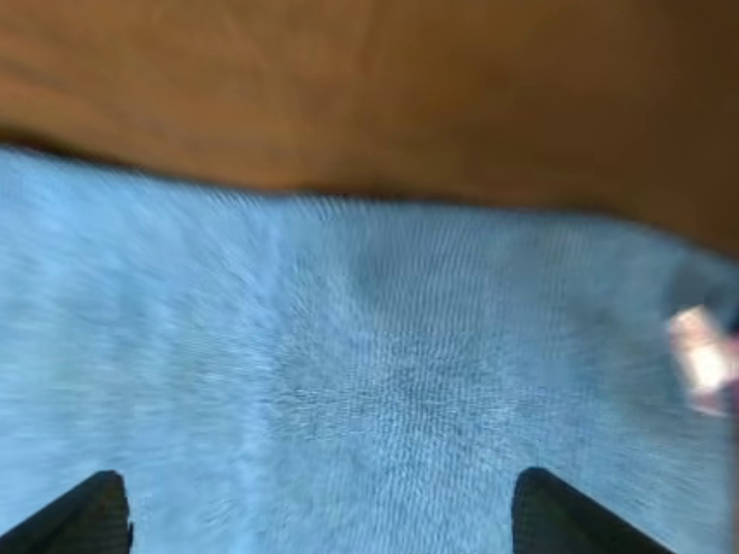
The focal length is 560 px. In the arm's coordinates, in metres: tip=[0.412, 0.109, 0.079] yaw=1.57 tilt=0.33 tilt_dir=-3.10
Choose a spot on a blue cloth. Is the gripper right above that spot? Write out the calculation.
Blue cloth: pixel (320, 359)
Spot straight below the gripper: (317, 391)
Gap right in the picture ≈ 0.001 m
Gap up in the picture ≈ 0.010 m
Picture right, in the arm's axes = (cos(yaw), sin(yaw)) = (cos(1.57), sin(1.57)) = (0.001, 1.000)
Picture up, in the arm's axes = (-sin(yaw), cos(yaw)) = (-1.000, 0.001)
Move = gap right * picture right + gap up * picture up = 0.001 * (0.001, 1.000) + 0.010 * (-1.000, 0.001) = (-0.010, 0.001) m
New position = tip + move = (0.412, 0.109) + (-0.010, 0.001) = (0.402, 0.110) m
Length of the move = sqrt((-0.010)^2 + 0.001^2) = 0.010 m
Lined up (within 0.02 m)? 0.010 < 0.02, so yes
